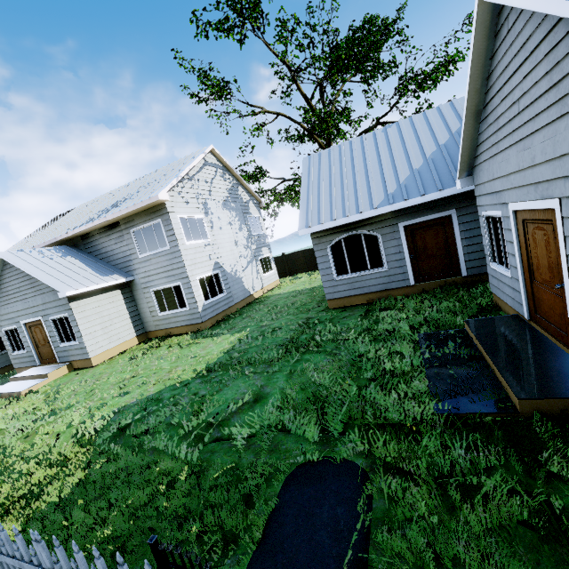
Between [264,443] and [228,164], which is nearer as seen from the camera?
[264,443]

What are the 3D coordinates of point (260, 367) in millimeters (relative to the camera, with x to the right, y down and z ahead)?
(-660, 2244, 7680)

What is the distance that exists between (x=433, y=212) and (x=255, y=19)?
10.9 meters

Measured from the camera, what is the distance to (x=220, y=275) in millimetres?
15531

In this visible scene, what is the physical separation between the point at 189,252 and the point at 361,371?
10.2 m

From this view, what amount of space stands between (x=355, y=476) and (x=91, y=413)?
23.4 feet

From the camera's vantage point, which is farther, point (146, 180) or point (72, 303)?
point (146, 180)

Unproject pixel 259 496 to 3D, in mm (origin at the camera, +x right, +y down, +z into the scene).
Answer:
(-337, 2820, 3783)

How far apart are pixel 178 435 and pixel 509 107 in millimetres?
8403

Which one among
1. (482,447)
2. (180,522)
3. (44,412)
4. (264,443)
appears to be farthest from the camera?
(44,412)

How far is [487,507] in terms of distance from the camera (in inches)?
113

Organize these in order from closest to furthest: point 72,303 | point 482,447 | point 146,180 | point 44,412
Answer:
point 482,447 < point 44,412 < point 72,303 < point 146,180

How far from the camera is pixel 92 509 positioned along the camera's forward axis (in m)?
4.39

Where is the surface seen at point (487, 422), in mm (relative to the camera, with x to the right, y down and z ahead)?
(2759, 1877, 3863)

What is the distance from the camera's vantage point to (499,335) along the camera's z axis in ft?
17.5

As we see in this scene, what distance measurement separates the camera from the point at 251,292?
717 inches

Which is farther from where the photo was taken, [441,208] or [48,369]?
[48,369]

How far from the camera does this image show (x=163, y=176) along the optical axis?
15.1m

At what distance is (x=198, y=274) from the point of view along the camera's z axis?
1388 centimetres

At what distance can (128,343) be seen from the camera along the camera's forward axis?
45.9 ft

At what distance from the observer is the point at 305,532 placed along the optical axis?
3250 millimetres

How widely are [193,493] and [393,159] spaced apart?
1139 centimetres

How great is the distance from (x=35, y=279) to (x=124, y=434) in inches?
393
